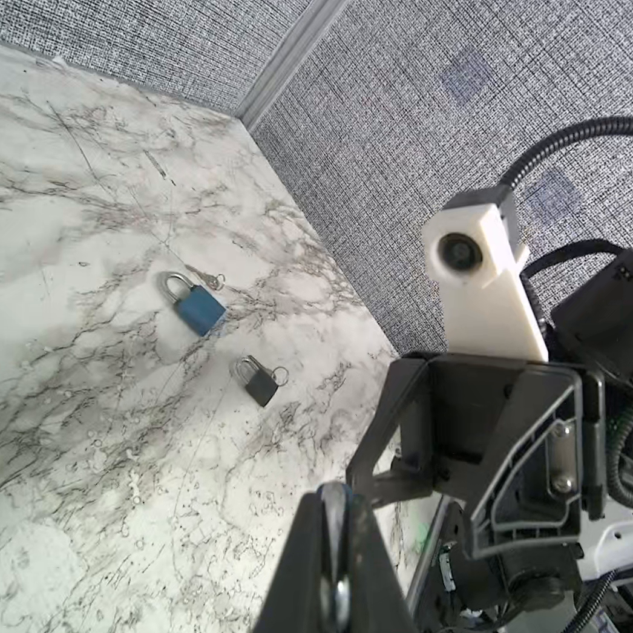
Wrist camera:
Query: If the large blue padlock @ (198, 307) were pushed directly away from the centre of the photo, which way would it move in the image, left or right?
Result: left
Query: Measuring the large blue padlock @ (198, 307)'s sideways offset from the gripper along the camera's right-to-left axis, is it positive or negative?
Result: positive
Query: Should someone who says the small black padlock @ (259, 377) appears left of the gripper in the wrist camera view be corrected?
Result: no
